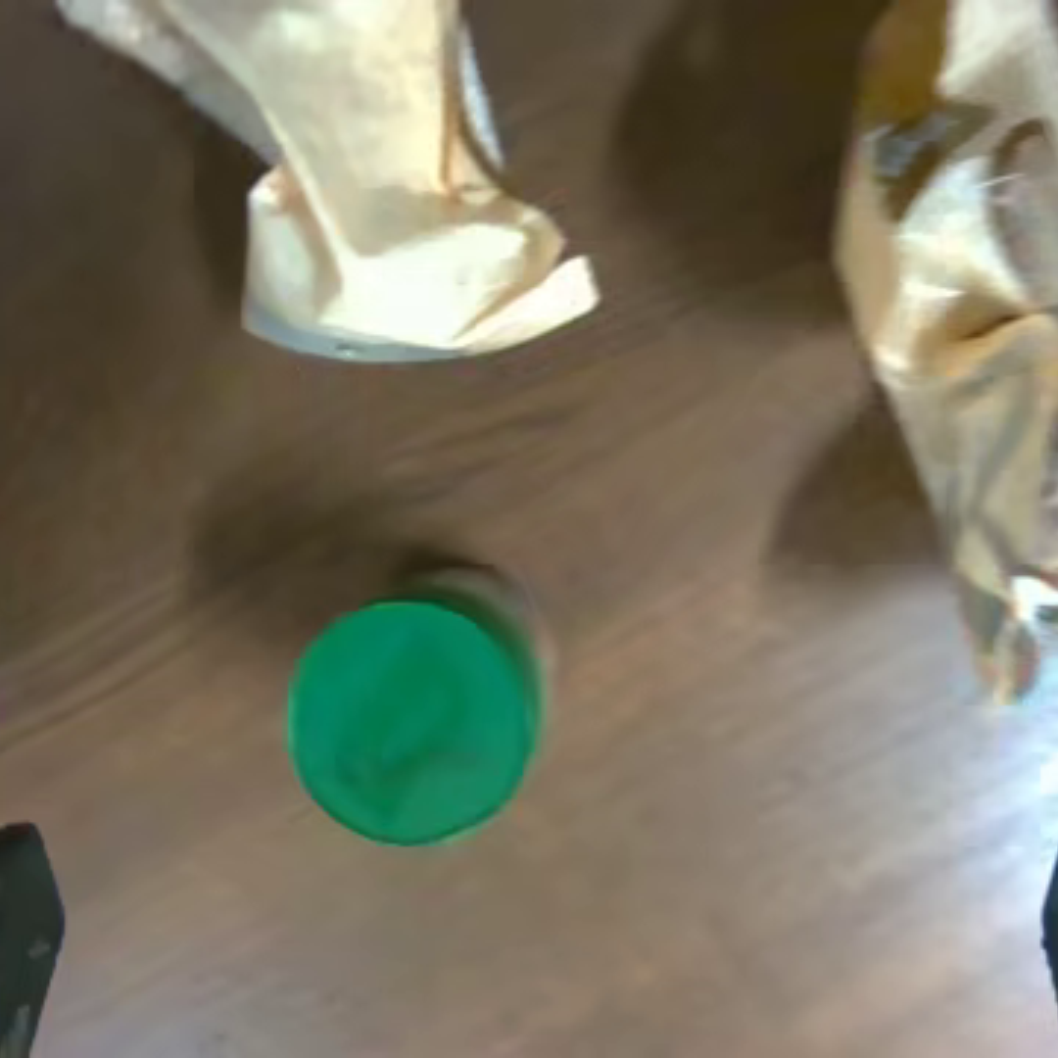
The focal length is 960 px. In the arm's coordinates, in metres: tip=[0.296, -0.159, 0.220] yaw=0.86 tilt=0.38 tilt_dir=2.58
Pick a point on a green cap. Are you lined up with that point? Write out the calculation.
Green cap: pixel (415, 692)
Spot straight below the gripper: (604, 593)
Offset right in the picture ≈ -0.046 m
Offset up in the picture ≈ -0.016 m
Picture right, in the arm's axes = (cos(yaw), sin(yaw)) = (cos(0.86), sin(0.86)) = (0.652, 0.758)
Picture up, in the arm's axes = (-sin(yaw), cos(yaw)) = (-0.758, 0.652)
Move = offset right × picture right + offset up × picture up = -0.046 × (0.652, 0.758) + (-0.016) × (-0.758, 0.652) = (-0.018, -0.045) m
Goal = tip + move = (0.296, -0.159) + (-0.018, -0.045) = (0.278, -0.204) m
Length of the move = √((-0.018)² + (-0.045)²) = 0.048 m
Lined up (within 0.02 m)? 0.048 ≥ 0.02, so no
